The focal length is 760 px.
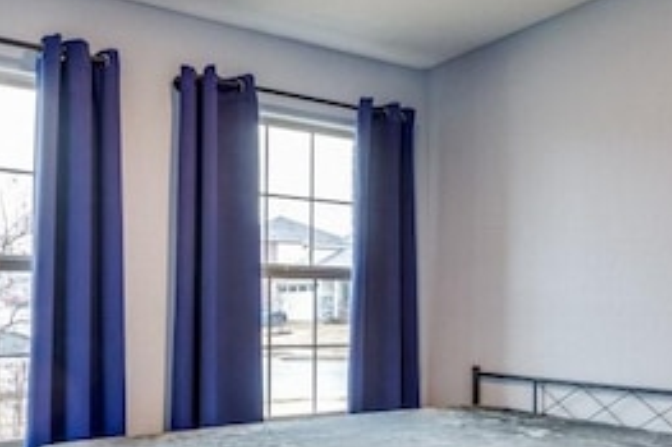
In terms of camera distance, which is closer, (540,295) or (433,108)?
(540,295)

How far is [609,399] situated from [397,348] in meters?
1.14

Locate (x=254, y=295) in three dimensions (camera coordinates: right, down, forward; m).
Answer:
(-0.37, 0.34, 3.49)

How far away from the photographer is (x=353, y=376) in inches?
152

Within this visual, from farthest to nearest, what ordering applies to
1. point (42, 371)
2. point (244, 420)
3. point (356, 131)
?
1. point (356, 131)
2. point (244, 420)
3. point (42, 371)

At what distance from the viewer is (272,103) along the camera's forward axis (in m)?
3.79

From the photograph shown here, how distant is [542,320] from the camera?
3.55 metres

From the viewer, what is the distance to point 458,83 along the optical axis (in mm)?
4181

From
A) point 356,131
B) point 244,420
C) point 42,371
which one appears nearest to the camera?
point 42,371

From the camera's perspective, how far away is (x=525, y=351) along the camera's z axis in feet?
11.9

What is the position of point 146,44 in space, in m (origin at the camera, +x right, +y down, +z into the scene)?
(-0.82, -0.76, 3.42)

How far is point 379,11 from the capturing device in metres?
3.58

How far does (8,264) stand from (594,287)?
96.3 inches

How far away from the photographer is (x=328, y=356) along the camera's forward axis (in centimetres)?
396

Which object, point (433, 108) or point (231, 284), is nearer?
point (231, 284)

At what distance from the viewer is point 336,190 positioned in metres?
4.08

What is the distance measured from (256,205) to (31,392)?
4.20 ft

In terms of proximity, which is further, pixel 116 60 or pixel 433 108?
pixel 433 108

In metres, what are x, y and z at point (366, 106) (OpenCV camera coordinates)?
(0.16, -0.58, 4.01)

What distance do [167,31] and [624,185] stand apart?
208cm

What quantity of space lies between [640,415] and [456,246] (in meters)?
1.35

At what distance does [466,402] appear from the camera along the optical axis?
3.91 metres

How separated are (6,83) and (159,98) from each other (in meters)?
0.62
